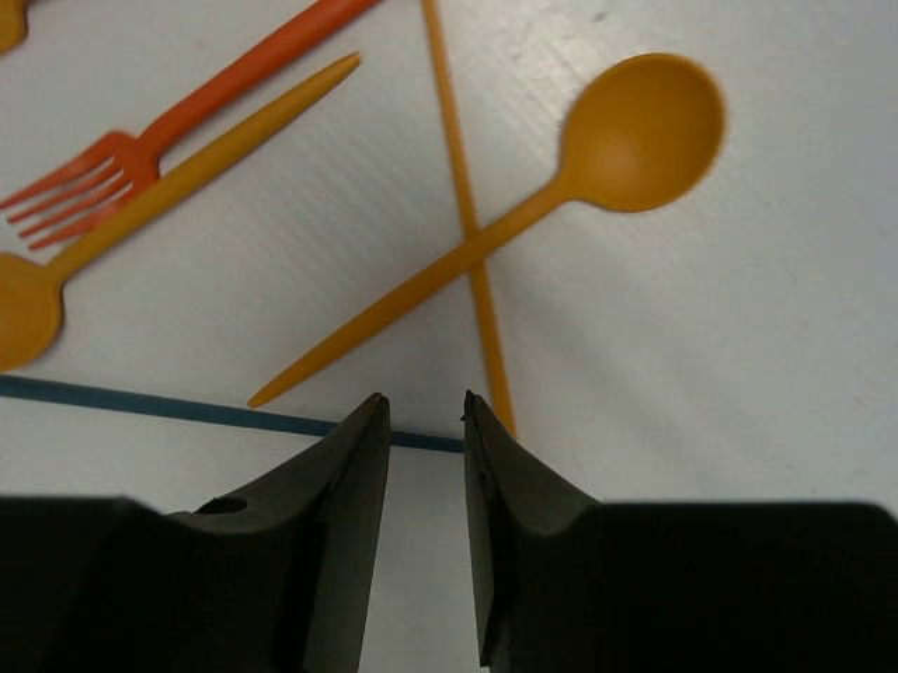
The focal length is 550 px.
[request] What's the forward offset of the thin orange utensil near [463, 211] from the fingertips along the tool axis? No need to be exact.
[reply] 6 cm
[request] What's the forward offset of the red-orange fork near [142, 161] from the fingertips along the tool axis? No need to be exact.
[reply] 7 cm
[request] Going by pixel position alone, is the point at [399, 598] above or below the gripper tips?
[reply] below
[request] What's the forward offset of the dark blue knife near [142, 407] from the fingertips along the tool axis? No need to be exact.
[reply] 3 cm
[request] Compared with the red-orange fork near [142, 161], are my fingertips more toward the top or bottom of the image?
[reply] bottom
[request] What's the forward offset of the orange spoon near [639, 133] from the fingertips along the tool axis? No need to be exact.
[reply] 7 cm
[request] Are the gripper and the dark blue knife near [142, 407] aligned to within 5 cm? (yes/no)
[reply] no
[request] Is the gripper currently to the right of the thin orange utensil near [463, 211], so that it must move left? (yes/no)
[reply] no
